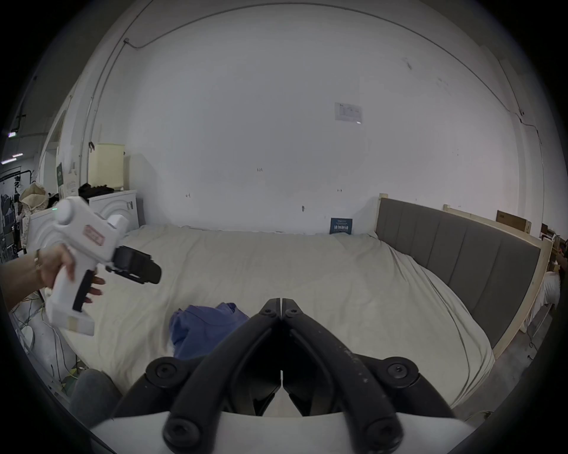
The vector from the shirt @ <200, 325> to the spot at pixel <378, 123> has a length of 62.3 inches.
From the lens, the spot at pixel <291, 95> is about 41.1 inches away.
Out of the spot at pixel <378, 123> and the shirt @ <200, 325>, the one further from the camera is the spot at pixel <378, 123>.
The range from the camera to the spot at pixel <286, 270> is 26.7 inches.
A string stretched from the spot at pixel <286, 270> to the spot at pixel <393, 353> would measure 19.6 inches.
